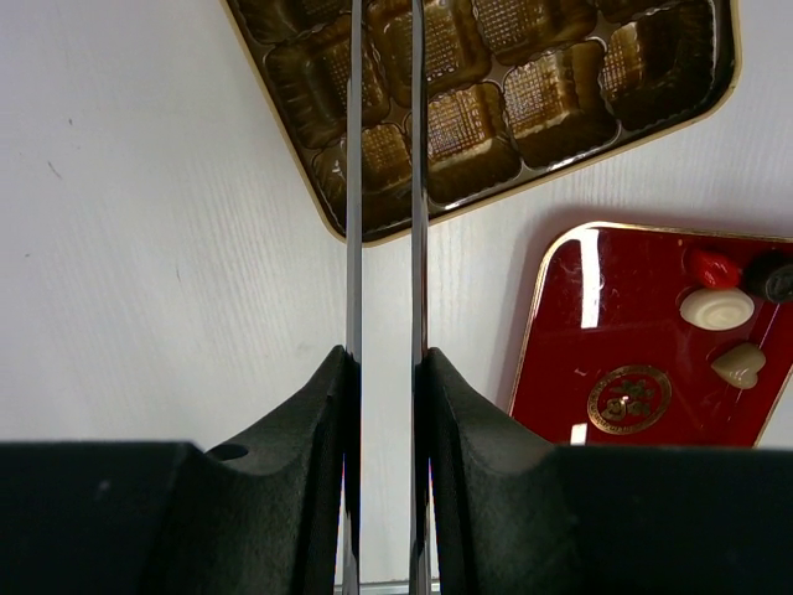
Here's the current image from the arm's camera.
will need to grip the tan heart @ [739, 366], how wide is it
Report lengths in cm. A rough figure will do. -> 3cm
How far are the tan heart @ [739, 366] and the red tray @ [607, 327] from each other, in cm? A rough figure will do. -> 8cm
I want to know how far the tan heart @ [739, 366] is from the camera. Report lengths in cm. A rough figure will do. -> 29cm
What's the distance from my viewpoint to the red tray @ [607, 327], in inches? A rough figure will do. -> 12in
